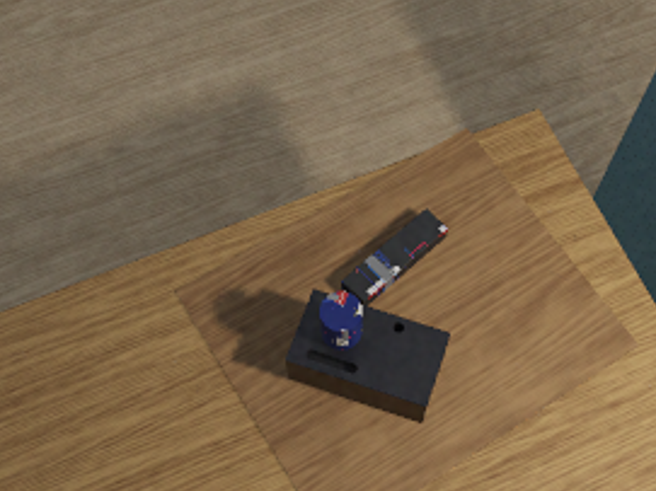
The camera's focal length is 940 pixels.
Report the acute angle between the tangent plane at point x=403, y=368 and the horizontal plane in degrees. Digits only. 0
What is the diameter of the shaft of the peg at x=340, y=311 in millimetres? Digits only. 42
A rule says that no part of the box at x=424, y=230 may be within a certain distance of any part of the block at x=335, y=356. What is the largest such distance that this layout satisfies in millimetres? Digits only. 18
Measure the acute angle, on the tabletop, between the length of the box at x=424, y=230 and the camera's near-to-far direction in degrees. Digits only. 50
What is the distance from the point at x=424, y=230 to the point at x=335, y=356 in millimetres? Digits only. 193
